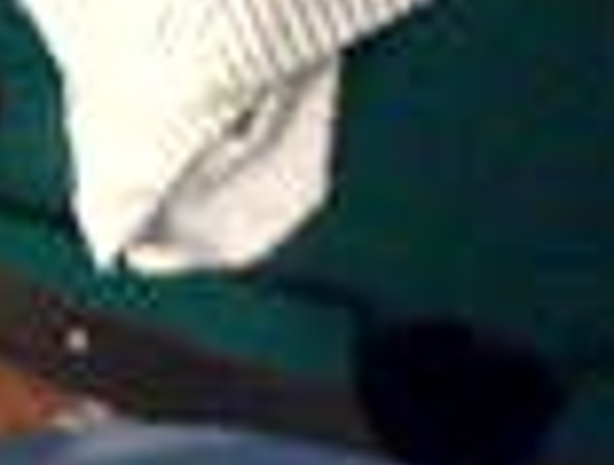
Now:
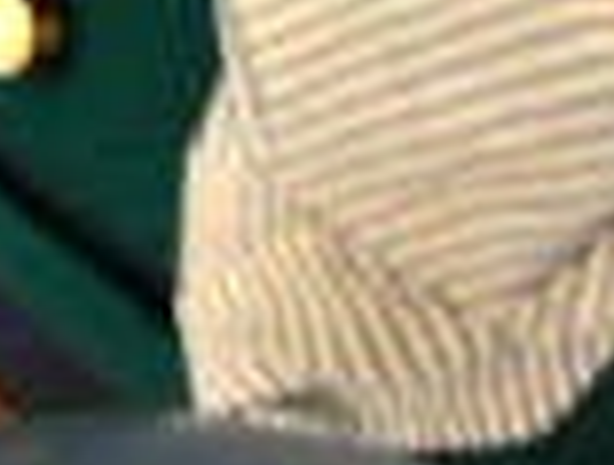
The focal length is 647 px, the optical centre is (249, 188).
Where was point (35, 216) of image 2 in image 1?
[3, 213]
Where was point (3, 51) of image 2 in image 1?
out of view
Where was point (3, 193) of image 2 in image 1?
out of view
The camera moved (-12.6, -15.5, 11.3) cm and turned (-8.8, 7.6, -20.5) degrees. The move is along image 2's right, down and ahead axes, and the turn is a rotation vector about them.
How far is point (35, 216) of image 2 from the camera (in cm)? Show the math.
Same point in image 1: (3, 213)
Lens distortion: too large to triangulate
Depth by eye ≈ 36.2 cm
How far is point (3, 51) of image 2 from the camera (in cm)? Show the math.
Same point in image 1: out of view, so can't triangulate
Depth by eye ≈ 32.0 cm
